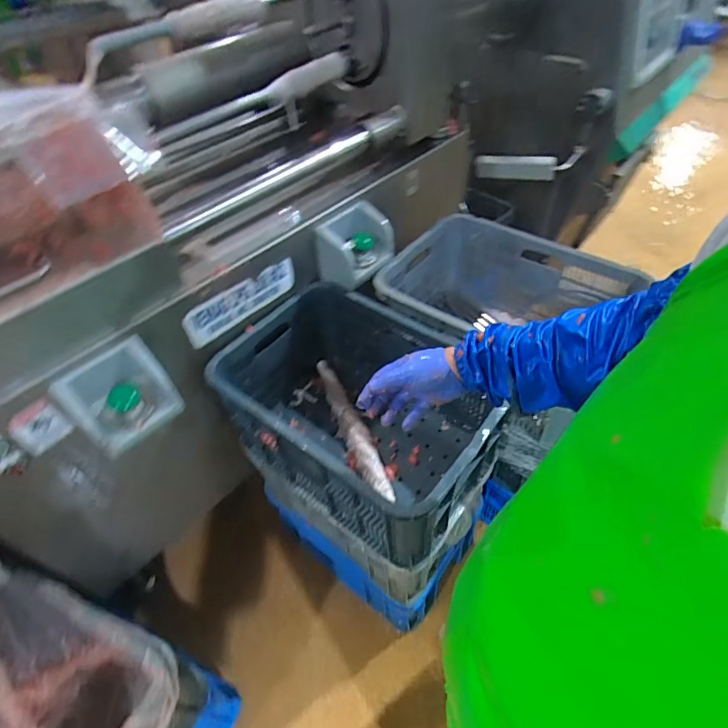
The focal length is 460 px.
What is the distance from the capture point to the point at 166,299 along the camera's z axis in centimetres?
79.9

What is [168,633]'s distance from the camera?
1213 millimetres

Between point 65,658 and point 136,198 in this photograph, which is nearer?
point 136,198

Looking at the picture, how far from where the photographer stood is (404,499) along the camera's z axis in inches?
36.83

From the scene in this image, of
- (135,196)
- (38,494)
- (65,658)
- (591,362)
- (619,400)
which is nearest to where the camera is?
(619,400)

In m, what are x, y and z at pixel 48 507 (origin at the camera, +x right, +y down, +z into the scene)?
(-0.603, 0.274, 0.872)

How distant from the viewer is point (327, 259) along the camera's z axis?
99.8cm

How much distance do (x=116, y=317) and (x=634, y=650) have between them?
0.79 m

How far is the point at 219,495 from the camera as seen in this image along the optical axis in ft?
3.91

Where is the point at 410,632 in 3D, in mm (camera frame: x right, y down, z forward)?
(122, 699, 1188)

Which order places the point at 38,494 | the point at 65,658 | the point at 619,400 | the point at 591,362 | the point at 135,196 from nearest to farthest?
the point at 619,400, the point at 591,362, the point at 135,196, the point at 38,494, the point at 65,658

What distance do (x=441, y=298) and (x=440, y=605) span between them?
83.7 centimetres

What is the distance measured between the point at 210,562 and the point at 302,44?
4.533 feet

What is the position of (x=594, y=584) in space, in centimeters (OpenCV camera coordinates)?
(11.2, 10.7, 22.1)

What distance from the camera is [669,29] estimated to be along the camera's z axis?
4.628ft

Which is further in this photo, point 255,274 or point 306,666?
point 306,666

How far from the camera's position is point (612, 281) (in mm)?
1021

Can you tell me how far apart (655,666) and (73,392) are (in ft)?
2.57

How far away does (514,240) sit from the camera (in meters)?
1.08

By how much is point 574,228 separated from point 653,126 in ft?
1.36

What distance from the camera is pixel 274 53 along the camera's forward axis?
1.10 metres

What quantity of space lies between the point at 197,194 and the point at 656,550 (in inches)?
48.27
